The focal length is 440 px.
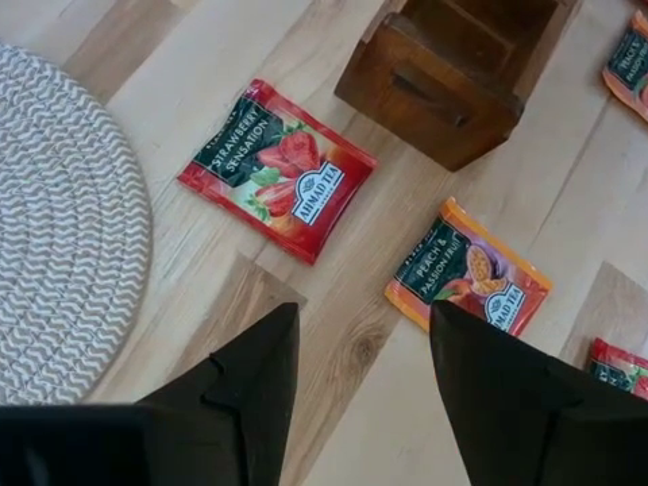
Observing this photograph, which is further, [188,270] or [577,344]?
[577,344]

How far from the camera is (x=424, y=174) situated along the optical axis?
9.22 inches

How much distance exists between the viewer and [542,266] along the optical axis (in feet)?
0.79

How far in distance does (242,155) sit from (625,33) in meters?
0.26

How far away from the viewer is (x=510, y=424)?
68 millimetres

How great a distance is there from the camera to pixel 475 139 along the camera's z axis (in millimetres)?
203

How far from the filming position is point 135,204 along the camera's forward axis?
194 millimetres

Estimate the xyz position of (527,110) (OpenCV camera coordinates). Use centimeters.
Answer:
(11.9, -7.8, 25.5)

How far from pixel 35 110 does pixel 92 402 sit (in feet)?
0.42

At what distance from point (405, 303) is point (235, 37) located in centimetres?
16.0

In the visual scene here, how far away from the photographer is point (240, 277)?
206 mm

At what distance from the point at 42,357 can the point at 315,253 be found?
123 mm

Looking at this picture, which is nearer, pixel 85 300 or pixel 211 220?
pixel 85 300

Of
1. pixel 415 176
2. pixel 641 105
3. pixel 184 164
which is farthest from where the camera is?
pixel 641 105

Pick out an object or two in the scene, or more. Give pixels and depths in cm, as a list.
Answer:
- woven disc [3,231]: 18.1 cm

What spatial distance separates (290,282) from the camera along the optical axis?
210 mm

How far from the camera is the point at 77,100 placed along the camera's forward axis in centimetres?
19.6

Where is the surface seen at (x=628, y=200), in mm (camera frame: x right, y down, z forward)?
(183, -26, 260)
